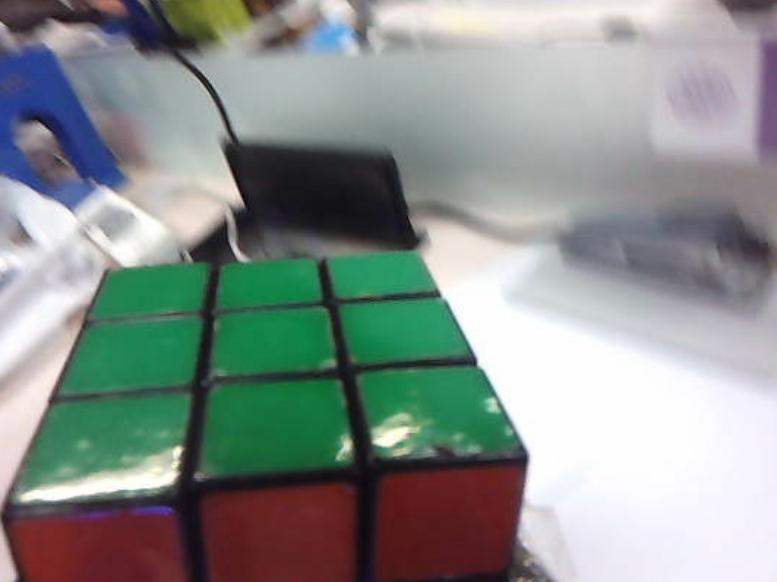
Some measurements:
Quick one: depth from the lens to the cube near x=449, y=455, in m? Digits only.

0.077

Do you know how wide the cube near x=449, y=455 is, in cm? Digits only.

1.7

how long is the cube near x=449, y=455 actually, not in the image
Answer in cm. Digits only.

2.6

